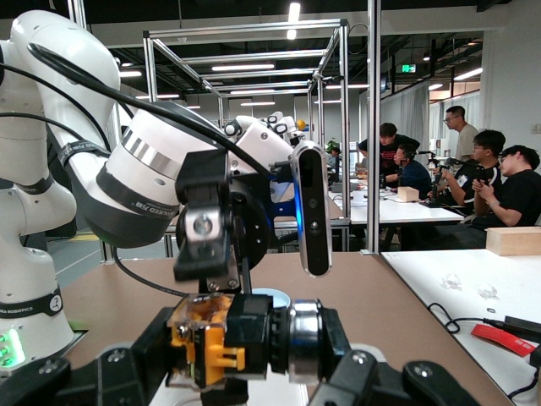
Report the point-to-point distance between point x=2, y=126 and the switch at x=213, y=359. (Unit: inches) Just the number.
24.4
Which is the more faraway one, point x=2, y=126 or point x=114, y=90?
point x=2, y=126
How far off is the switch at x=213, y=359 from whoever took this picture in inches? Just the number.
5.0
